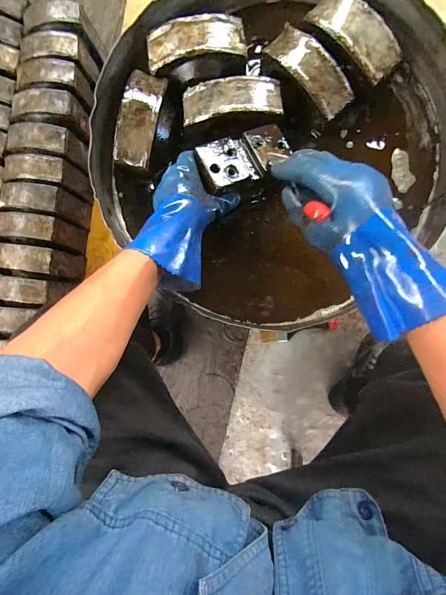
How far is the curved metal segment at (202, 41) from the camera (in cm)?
47.8
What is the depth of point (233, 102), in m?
0.458
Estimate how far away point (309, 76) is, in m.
0.450
